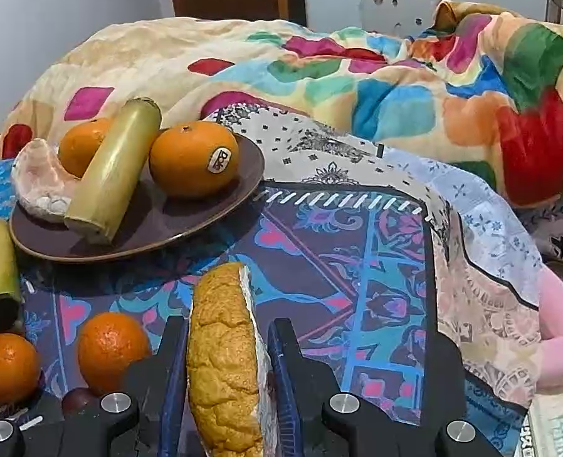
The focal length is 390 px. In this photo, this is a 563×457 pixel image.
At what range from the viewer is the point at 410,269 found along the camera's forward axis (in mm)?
204

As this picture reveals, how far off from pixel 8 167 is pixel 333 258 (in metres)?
0.367

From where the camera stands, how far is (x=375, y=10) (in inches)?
56.78

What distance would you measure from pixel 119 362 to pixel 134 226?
0.409 feet

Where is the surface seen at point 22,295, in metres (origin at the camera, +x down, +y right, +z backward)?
(0.042, -0.158, -0.198)

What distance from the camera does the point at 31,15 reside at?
1284mm

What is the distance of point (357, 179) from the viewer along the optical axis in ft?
0.897

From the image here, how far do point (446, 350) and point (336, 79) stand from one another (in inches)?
19.02

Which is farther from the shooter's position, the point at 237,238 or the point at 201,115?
the point at 201,115

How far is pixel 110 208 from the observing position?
8.21 inches

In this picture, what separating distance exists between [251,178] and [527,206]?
15.55 inches

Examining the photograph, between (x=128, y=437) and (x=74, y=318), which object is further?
(x=74, y=318)

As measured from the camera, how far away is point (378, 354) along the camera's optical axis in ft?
0.537

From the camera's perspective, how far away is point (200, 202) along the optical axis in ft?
0.841

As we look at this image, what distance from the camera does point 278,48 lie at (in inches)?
31.42

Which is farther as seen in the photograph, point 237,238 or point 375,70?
point 375,70

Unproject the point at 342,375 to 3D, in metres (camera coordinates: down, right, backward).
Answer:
(0.062, 0.027, -0.156)

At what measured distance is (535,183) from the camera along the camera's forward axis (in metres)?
0.422

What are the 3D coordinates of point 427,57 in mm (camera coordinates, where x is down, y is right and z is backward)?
(-425, 380, -865)

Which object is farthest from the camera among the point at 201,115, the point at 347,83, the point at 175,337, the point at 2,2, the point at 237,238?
the point at 2,2

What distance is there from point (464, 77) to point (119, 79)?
0.646 meters

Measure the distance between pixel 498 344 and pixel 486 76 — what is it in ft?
1.501

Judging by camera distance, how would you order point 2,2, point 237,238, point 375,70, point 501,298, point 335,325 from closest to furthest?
point 335,325
point 237,238
point 501,298
point 375,70
point 2,2
